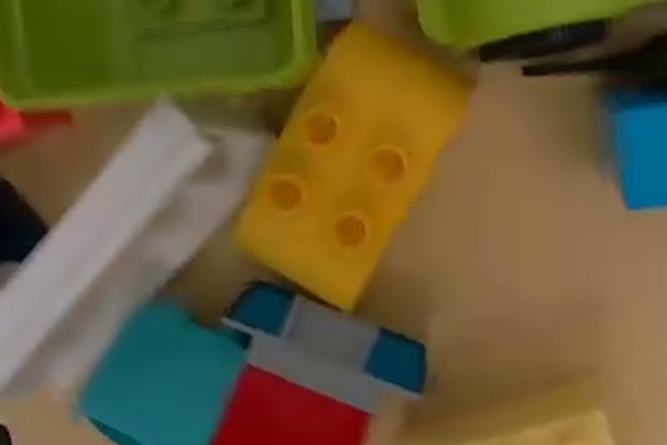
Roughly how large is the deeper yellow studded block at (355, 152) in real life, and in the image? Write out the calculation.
Physical size ≈ 5.9 cm
Opposite edges: (284, 275), (414, 51)
Size in pixels = √((414 - 284)² + (275 - 51)²) = 259 px
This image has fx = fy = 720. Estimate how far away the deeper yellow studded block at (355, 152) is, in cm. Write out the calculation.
Depth = focal length · physical size / size in pixels = 720 · 5.9 / 259 = 16.4 cm
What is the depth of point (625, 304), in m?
0.167
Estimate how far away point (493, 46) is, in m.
0.148
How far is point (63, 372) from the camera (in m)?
0.176
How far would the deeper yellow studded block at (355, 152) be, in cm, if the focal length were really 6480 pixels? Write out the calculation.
Depth = focal length · physical size / size in pixels = 6480 · 5.9 / 259 = 147.6 cm
